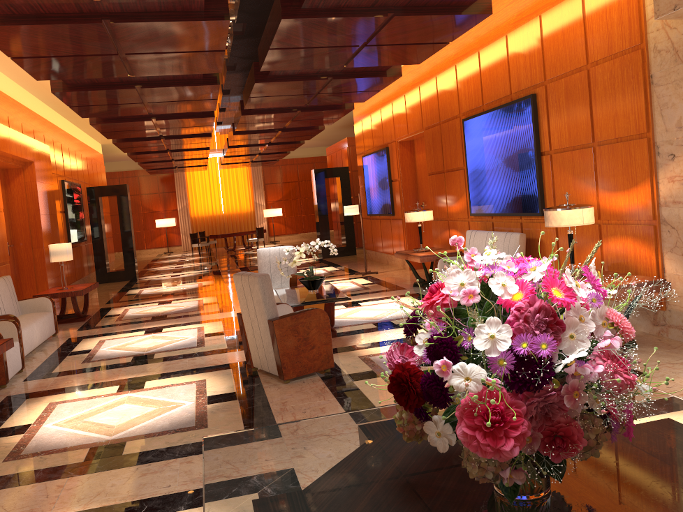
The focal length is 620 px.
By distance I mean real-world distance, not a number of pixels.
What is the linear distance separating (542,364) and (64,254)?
973 centimetres

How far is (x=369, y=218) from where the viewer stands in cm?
1516

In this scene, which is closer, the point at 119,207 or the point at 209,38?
the point at 209,38

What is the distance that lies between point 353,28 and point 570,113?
251cm

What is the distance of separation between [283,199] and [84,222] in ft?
44.2

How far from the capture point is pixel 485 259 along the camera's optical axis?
58.6 inches

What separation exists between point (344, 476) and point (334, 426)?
0.40 m

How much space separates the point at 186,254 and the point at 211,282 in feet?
37.4

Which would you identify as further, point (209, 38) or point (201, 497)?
point (209, 38)

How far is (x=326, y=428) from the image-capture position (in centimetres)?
215

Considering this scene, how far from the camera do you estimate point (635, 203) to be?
19.1 ft

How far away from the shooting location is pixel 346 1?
223 inches

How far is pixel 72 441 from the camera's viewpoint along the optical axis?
14.6ft

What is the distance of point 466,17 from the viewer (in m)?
6.22

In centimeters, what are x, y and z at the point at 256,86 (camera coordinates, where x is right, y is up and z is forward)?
(-122, 244, 881)

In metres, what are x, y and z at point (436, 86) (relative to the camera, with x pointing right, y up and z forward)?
(1.57, 2.80, 10.10)

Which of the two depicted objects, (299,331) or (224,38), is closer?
(299,331)

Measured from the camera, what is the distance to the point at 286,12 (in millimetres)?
5733

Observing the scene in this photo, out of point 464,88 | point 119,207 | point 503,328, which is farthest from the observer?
point 119,207

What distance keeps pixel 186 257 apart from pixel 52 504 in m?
20.4

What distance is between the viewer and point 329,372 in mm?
5626

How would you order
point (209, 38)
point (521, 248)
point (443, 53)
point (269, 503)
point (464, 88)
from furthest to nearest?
point (443, 53)
point (464, 88)
point (521, 248)
point (209, 38)
point (269, 503)

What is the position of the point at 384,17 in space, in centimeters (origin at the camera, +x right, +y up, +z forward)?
(42, 234, 596)
